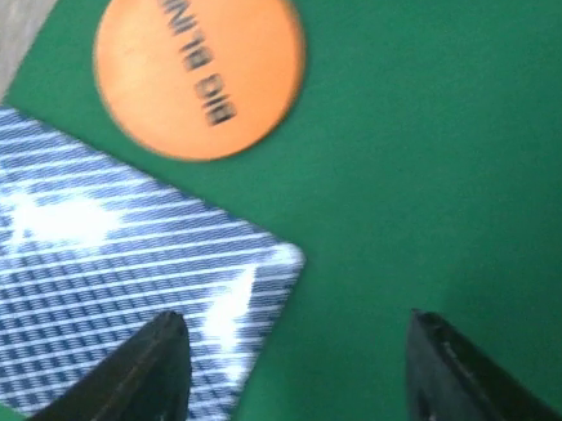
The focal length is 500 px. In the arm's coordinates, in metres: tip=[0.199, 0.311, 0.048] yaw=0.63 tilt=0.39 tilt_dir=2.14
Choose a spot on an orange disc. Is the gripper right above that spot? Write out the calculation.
Orange disc: pixel (199, 44)
Going straight down, the gripper lands at: (295, 295)
Error right in the image: about -0.024 m
Error up in the image: about 0.061 m
Image right, in the arm's axes = (cos(yaw), sin(yaw)) = (cos(0.63), sin(0.63)) = (0.808, 0.589)
Image up, in the arm's axes = (-sin(yaw), cos(yaw)) = (-0.589, 0.808)
Move = error right * image right + error up * image up = -0.024 * (0.808, 0.589) + 0.061 * (-0.589, 0.808) = (-0.055, 0.035) m
Target = tip + move = (0.199, 0.311) + (-0.055, 0.035) = (0.144, 0.346) m
Length of the move = sqrt((-0.055)^2 + 0.035^2) = 0.065 m
Lined up (within 0.02 m)? 0.065 >= 0.02, so no
